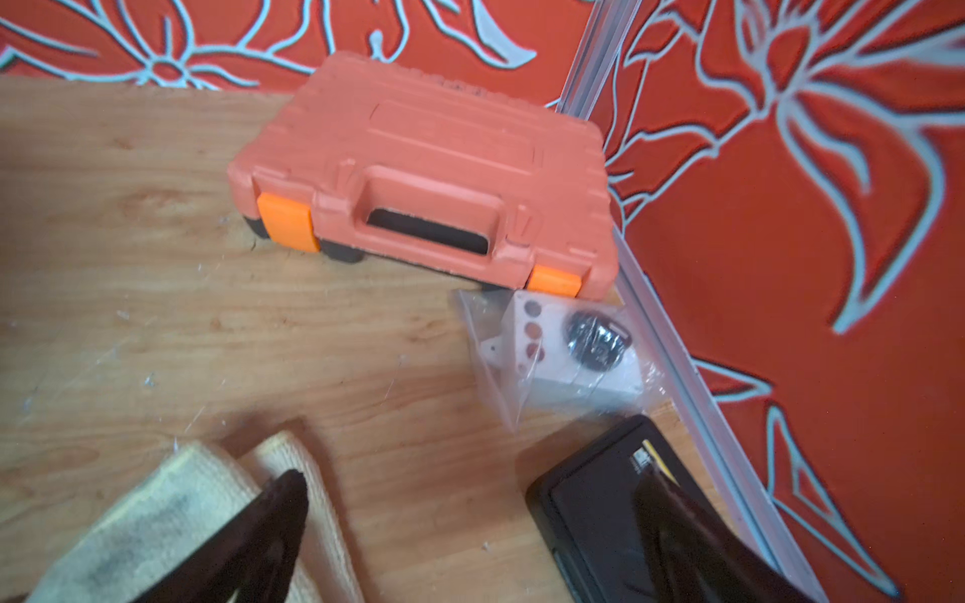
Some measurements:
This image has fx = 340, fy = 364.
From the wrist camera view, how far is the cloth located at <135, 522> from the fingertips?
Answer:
approximately 15.4 cm
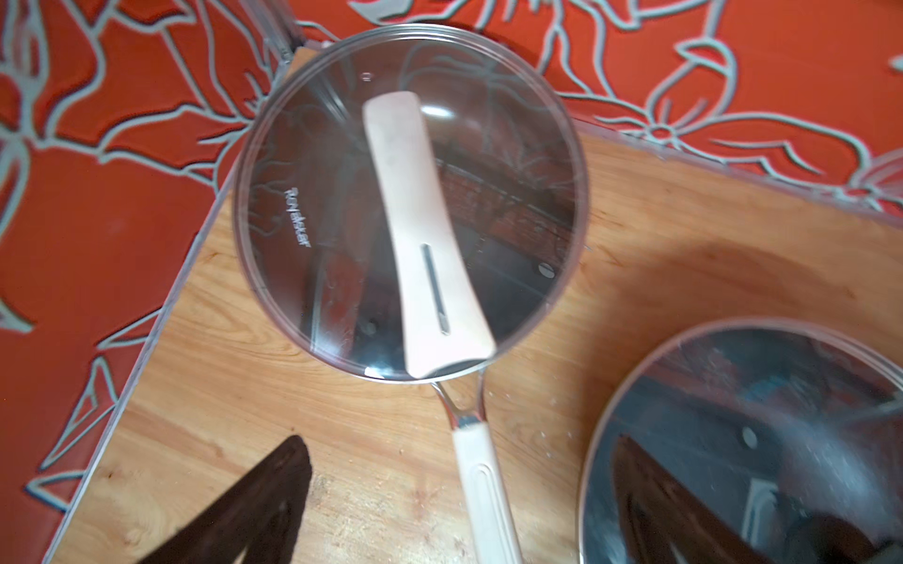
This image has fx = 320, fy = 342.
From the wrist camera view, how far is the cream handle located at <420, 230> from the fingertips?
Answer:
approximately 14.1 cm
